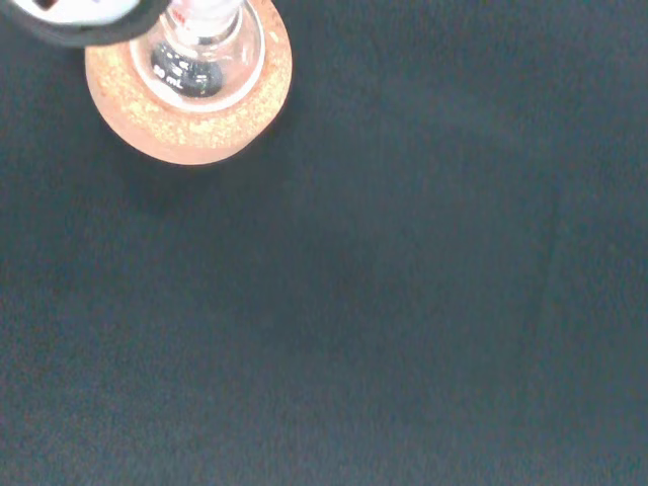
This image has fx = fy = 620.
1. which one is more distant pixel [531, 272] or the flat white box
not in the image
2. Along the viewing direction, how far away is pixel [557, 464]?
~323 mm
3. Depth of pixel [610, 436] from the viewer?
~337 mm
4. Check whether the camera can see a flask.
yep
